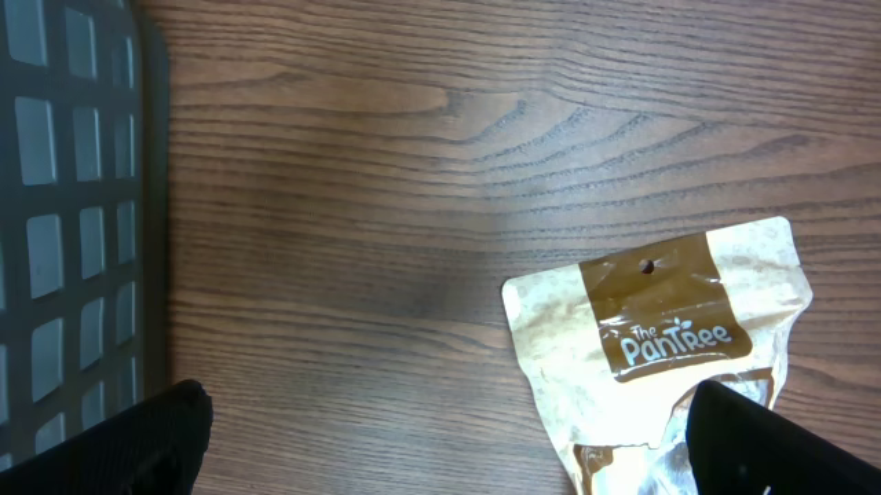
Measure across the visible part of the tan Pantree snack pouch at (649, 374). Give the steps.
Real span ≈ 14.7 cm
Edges: (536, 402), (787, 340)
Span in pixels = √((787 − 536)² + (402 − 340)²) = 259 px
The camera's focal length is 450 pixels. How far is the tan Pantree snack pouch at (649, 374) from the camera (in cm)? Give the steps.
Depth = focal length × real span ÷ span in pixels = 450 × 14.7 ÷ 259 = 25.5 cm
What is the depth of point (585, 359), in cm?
25.3
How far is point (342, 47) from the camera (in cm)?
22.6
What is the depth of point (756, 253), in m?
0.243
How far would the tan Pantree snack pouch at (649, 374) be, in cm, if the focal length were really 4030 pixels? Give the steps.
Depth = focal length × real span ÷ span in pixels = 4030 × 14.7 ÷ 259 = 228.7 cm
